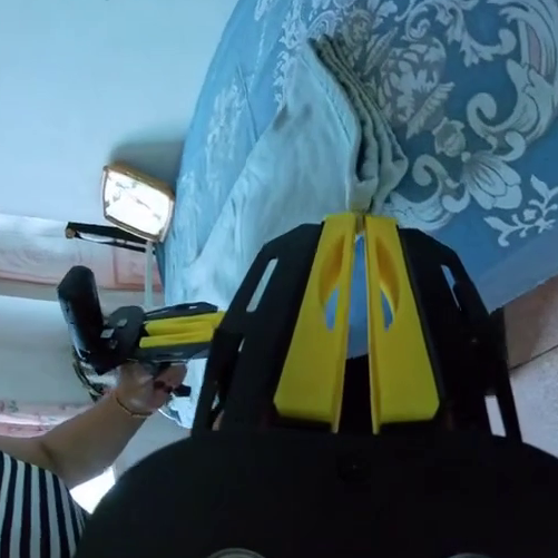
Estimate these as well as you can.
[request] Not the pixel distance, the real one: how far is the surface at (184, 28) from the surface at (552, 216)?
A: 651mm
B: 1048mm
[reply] B: 1048mm
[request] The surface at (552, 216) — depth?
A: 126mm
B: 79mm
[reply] A: 126mm
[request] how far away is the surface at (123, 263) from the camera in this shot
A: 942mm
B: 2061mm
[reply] B: 2061mm
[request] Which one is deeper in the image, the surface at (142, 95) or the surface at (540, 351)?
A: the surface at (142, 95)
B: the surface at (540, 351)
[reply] A: the surface at (142, 95)
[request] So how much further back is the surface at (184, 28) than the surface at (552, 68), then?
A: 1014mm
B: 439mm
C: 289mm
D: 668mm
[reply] D: 668mm
